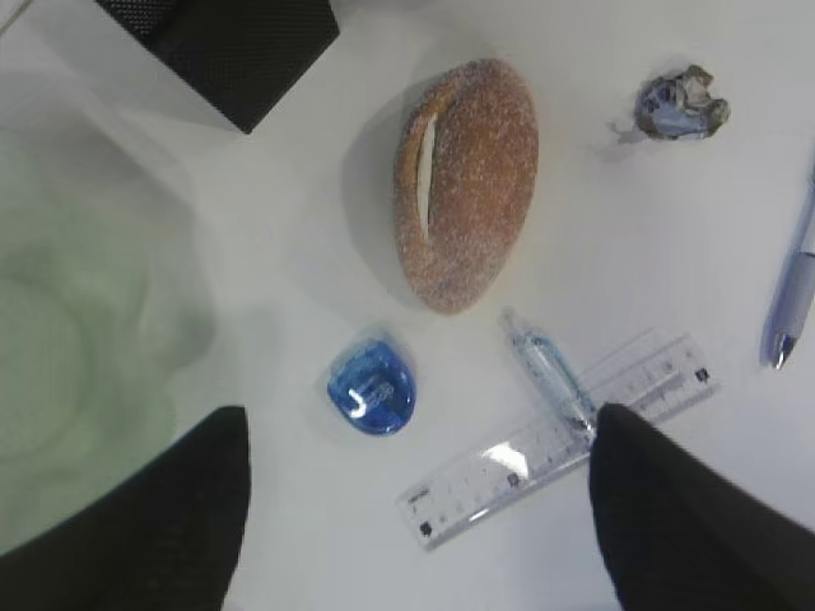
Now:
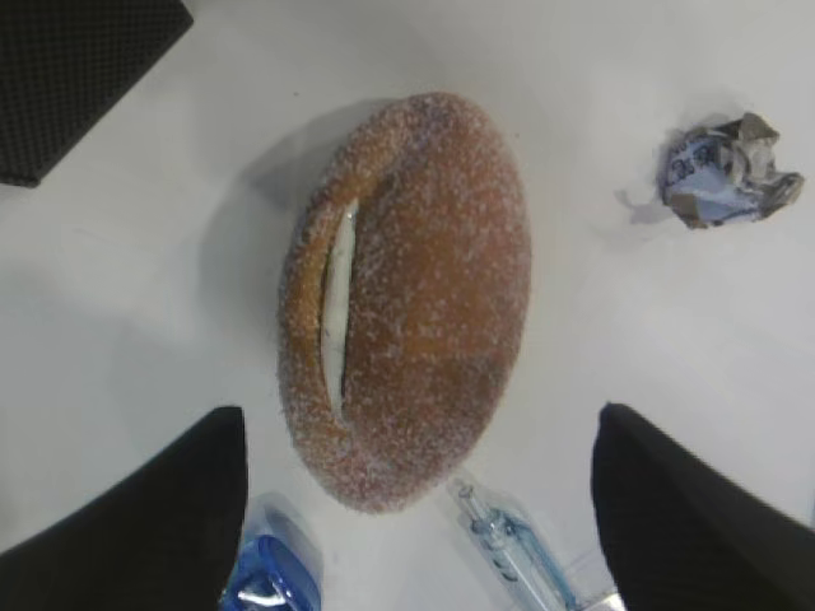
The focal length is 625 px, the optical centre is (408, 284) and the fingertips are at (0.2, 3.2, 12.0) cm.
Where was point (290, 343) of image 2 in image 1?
[400, 190]
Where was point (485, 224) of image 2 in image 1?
[507, 120]
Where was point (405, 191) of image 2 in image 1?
[462, 105]
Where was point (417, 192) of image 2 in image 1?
[469, 105]
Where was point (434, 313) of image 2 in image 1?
[479, 167]
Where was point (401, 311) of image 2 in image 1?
[460, 167]
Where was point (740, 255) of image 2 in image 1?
[694, 161]
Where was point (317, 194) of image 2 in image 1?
[414, 112]
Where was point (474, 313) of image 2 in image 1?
[501, 167]
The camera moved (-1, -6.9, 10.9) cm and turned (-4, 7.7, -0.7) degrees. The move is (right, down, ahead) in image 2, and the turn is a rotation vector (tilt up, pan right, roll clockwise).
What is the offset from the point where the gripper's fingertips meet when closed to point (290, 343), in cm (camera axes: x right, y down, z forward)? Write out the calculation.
Match in image 1: (400, 190)
Lens distortion: small
With the camera's turn undone = (400, 190) rotated by (4, -7.7, 0.7) degrees = (316, 143)
Disparity in y = 143 − 343 = -200 px
Pixels from centre = 143 − 284 = -141 px
Depth = (focal length × move down − pixels from centre × move ahead) / disparity = (625 × (-6.9) − (-141) × 10.9) / (-200) = (-4312.5 − (-1536.9)) / (-200) = -2775.6 / (-200) = 13.9 cm
Right of the camera = (x − centre x) × depth / focal length = (290 − 408) × 13.9 / 625 = -2.6 cm
Down from the camera = (y − centre y) × depth / focal length = (343 − 284) × 13.9 / 625 = 1.3 cm
From the fingertips = (right, down, depth) − fingertips = (-2.6, 1.3, 13.9) − (0.2, 3.2, 12.0) = (-2.8, -1.9, 1.9) cm
Would closing now pinch that exact spot? no
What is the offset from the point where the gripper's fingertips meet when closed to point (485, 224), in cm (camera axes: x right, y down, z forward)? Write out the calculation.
Match in image 1: (507, 120)
Lens distortion: small
With the camera's turn undone = (507, 120) rotated by (4, -7.7, 0.7) degrees = (426, 75)
Disparity in y = 75 − 224 = -149 px
Pixels from centre = 75 − 284 = -209 px
Depth = (focal length × move down − pixels from centre × move ahead) / disparity = (625 × (-6.9) − (-209) × 10.9) / (-149) = (-4312.5 − (-2278.1)) / (-149) = -2034.4 / (-149) = 13.7 cm
Right of the camera = (x − centre x) × depth / focal length = (485 − 408) × 13.7 / 625 = 1.7 cm
Down from the camera = (y − centre y) × depth / focal length = (224 − 284) × 13.7 / 625 = -1.3 cm
From the fingertips = (right, down, depth) − fingertips = (1.7, -1.3, 13.7) − (0.2, 3.2, 12.0) = (1.5, -4.5, 1.7) cm
Would closing now pinch that exact spot? no
